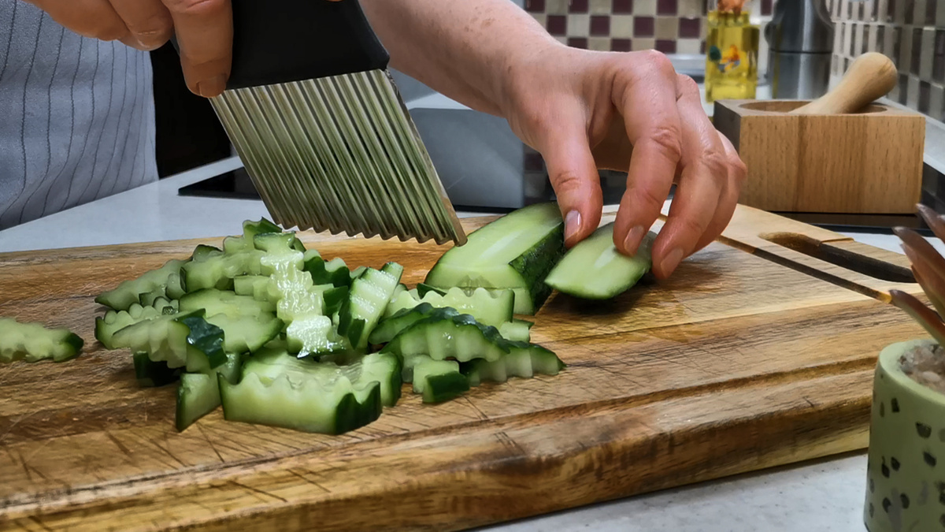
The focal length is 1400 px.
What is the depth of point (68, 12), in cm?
60.1
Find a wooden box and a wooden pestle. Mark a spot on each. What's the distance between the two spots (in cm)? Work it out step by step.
Wooden box: at (826, 156), depth ≈ 84.8 cm
Wooden pestle: at (855, 87), depth ≈ 90.2 cm
Gap in the image plane ≈ 5.8 cm
Depth gap = 90.2 − 84.8 = 5.4 cm
Total distance = √(gap in the image plane² + depth gap²) = √(5.8² + 5.4²) = 7.9 cm
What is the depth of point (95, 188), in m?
0.925
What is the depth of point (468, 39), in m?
0.774
